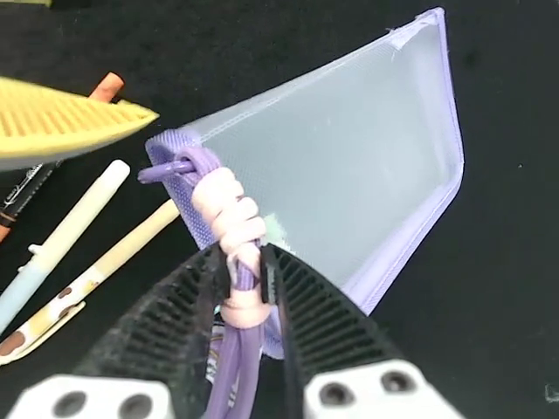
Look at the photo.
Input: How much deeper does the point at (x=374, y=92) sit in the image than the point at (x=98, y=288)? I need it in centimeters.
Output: around 4.4 centimeters
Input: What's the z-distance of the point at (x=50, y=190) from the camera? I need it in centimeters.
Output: around 22.5 centimeters
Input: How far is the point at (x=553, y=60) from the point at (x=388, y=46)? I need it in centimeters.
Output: around 16.2 centimeters
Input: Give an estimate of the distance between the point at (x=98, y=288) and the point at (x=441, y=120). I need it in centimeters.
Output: around 26.6 centimeters
